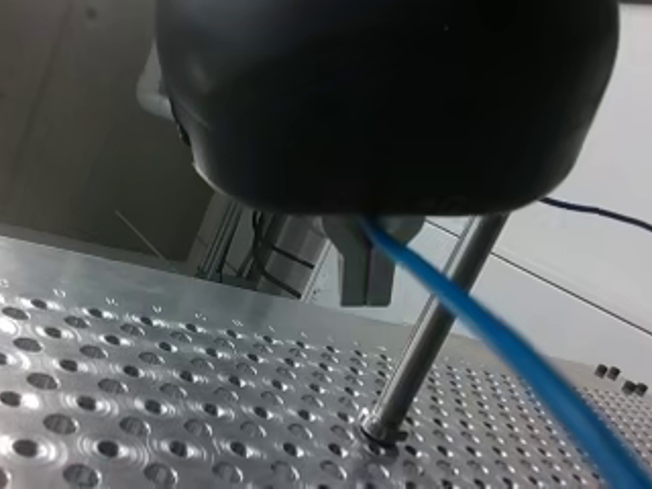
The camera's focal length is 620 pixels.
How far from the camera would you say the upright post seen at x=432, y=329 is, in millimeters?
221
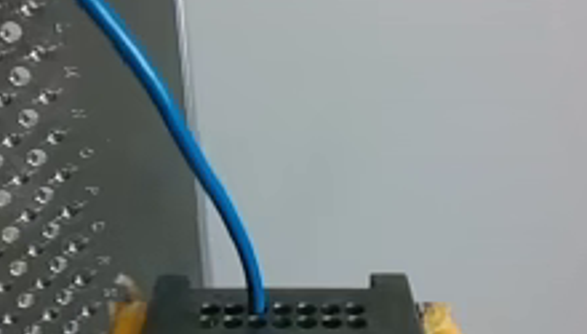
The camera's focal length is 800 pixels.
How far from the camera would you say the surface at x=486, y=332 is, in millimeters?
1289
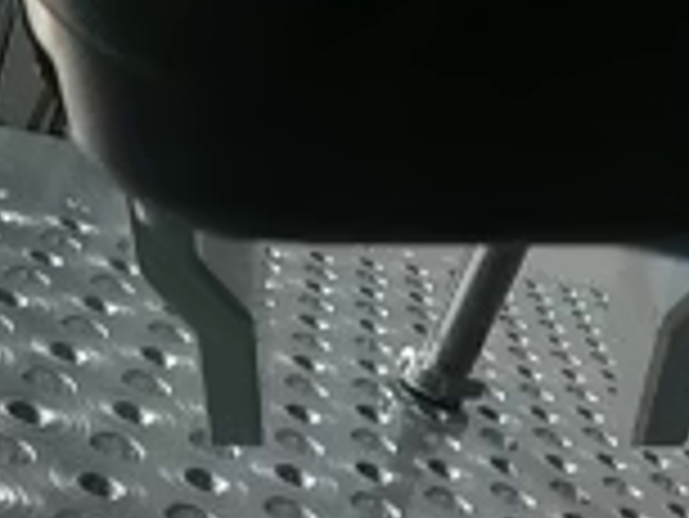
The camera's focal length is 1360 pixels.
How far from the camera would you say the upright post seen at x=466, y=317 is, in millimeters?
282
